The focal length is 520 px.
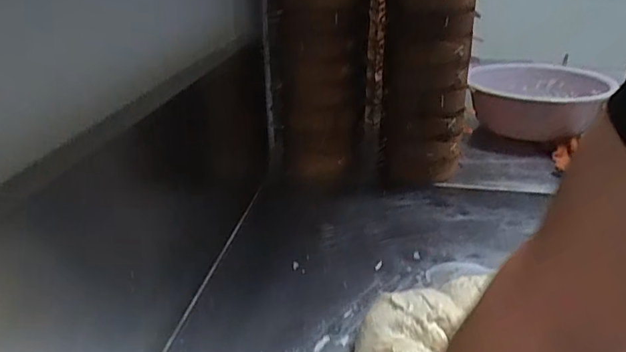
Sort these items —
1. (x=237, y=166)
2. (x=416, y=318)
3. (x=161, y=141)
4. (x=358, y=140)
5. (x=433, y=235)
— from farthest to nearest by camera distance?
(x=358, y=140) → (x=237, y=166) → (x=161, y=141) → (x=433, y=235) → (x=416, y=318)

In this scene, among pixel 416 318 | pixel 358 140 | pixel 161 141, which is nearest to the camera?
pixel 416 318

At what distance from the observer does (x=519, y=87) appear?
151.3 centimetres

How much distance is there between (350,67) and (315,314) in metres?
0.521

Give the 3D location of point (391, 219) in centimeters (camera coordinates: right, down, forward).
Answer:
(14.8, 8.2, 97.8)

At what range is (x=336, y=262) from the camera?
2.831 feet

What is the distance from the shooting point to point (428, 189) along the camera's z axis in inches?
43.61

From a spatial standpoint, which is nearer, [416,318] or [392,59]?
[416,318]

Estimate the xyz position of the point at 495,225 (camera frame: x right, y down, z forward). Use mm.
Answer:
(334, 90, 945)

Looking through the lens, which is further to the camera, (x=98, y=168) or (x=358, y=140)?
(x=358, y=140)

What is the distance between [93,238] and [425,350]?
97.0 centimetres

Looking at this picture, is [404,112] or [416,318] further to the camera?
[404,112]

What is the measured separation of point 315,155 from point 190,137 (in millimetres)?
354

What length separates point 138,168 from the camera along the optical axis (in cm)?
111.1

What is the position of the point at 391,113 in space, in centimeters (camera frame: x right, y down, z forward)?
(17.3, -13.8, 114.6)

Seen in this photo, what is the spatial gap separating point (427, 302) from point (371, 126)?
2.905 feet

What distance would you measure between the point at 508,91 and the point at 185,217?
954 millimetres

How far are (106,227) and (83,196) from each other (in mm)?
135

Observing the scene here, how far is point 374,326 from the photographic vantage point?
2.034ft

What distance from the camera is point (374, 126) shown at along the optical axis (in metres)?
1.447

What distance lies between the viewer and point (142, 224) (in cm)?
129.3

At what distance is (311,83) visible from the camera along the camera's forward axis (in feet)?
3.443

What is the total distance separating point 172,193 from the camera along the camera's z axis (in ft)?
4.033
